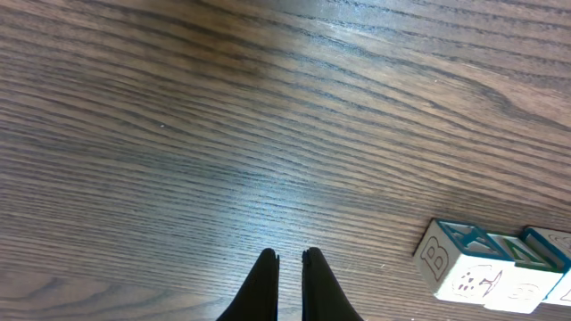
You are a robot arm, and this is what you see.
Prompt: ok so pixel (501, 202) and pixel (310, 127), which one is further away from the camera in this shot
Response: Pixel (501, 202) is the more distant one.

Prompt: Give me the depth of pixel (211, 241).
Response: Roughly 16.0 centimetres from the viewpoint.

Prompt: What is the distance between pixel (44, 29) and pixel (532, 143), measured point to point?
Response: My estimate is 22.6 centimetres.

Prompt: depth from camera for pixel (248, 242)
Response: The depth is 16.2 centimetres.

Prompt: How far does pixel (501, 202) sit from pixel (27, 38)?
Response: That's roughly 23.9 centimetres.

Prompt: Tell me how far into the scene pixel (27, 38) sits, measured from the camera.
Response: I'd say 11.3 centimetres.

